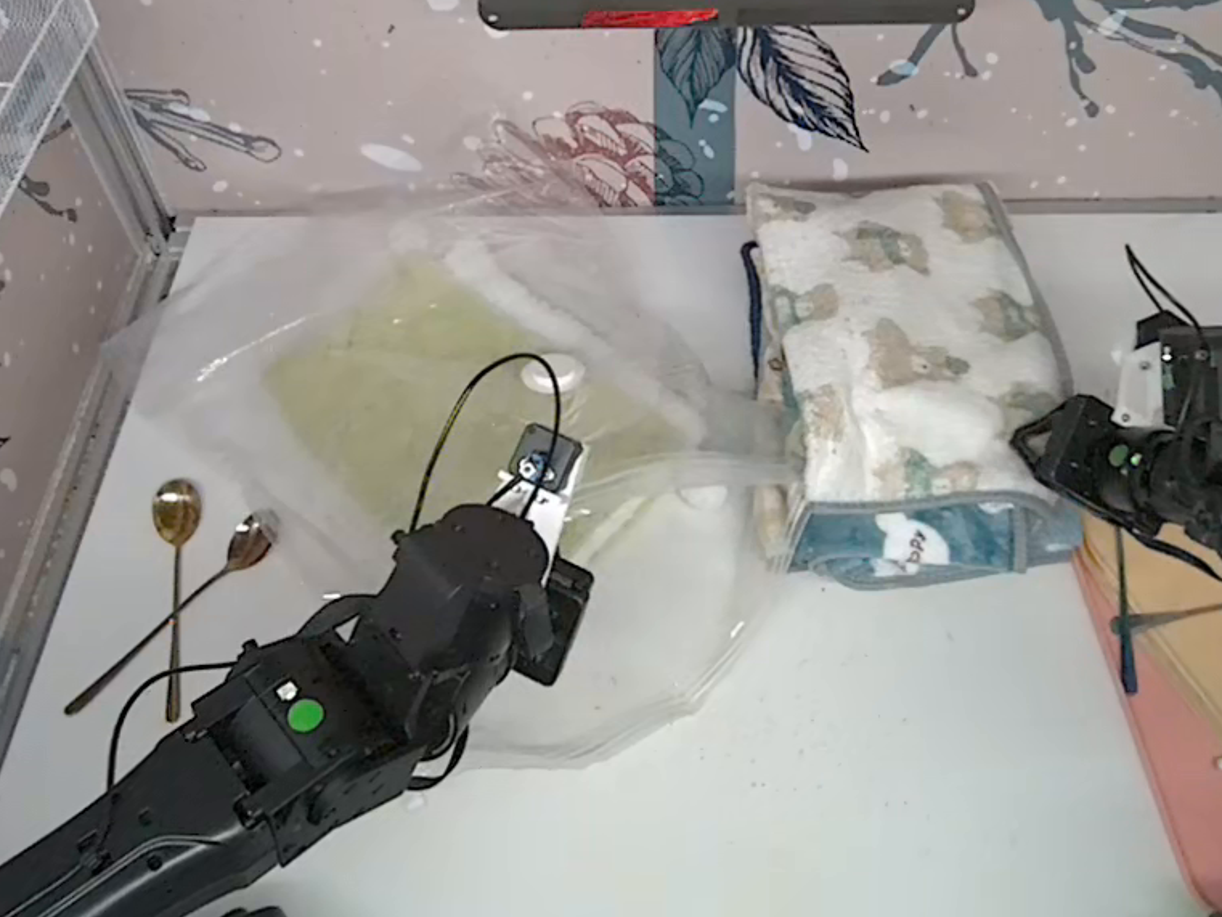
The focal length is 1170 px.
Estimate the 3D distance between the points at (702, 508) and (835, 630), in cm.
14.9
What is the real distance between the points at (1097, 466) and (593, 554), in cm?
40.5
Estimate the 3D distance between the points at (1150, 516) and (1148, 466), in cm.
3.4
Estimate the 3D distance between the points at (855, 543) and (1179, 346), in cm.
28.3
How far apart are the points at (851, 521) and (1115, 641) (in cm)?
23.6
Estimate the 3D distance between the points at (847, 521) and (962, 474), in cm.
9.4
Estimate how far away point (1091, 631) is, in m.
0.94
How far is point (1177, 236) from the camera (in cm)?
121.9
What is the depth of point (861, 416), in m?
0.88
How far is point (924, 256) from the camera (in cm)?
100.8
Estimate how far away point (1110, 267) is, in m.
1.18
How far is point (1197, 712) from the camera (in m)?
0.89
